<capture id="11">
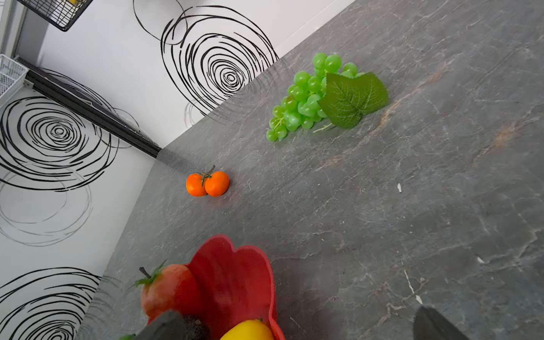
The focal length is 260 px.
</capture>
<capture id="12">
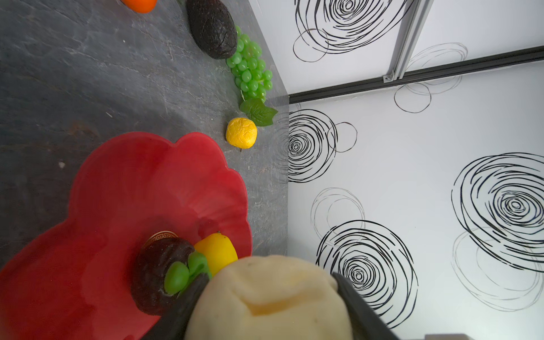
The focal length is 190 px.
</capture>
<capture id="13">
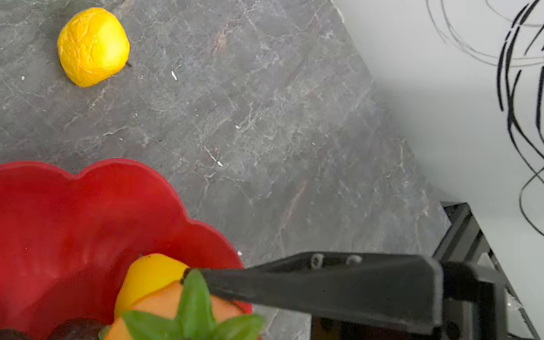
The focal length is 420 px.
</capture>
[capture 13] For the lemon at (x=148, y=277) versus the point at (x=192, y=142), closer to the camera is the lemon at (x=148, y=277).
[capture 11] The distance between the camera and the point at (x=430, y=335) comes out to 8 centimetres.
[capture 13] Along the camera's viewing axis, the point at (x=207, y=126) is 40 centimetres out.
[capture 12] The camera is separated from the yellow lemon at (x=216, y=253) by 22 centimetres.
